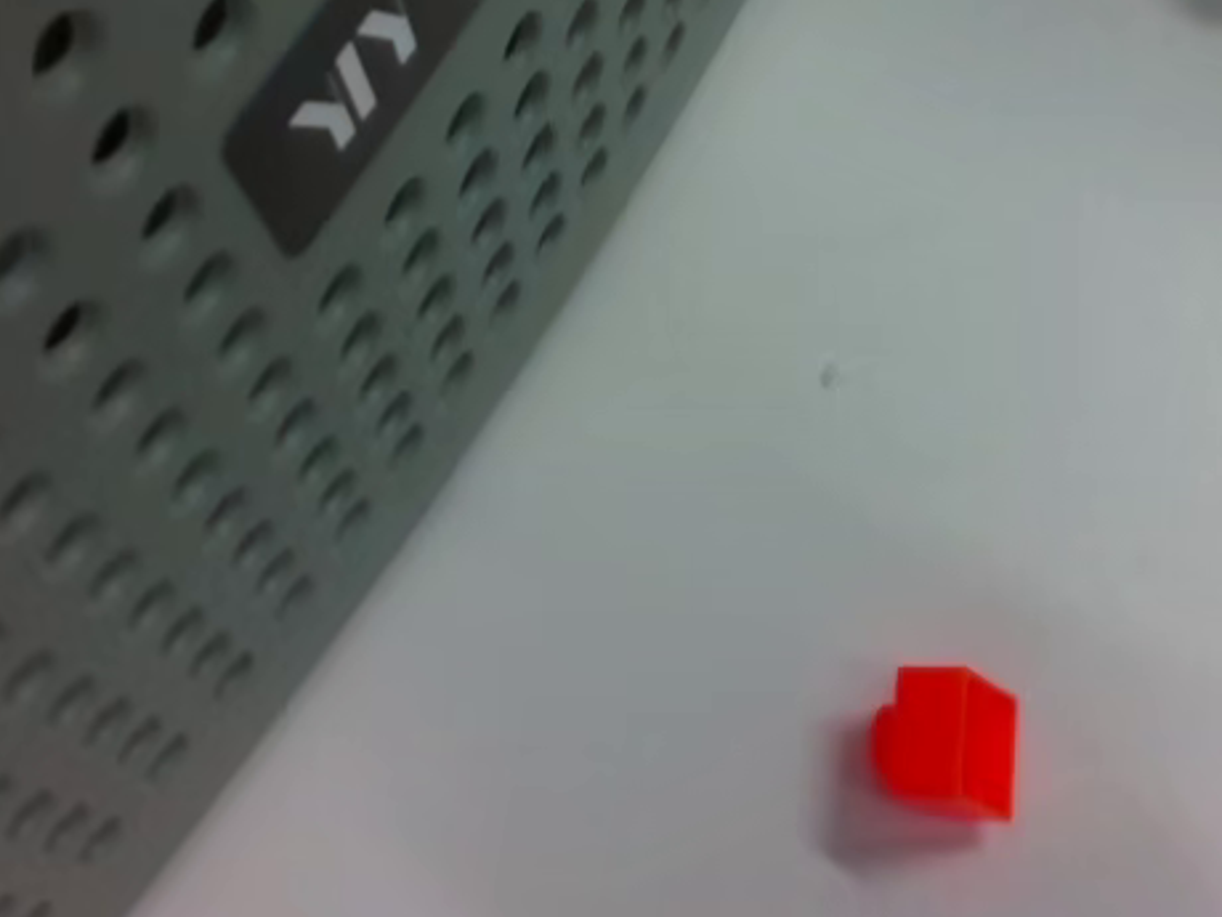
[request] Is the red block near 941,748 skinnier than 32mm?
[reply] Yes
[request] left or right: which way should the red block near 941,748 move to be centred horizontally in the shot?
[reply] Left
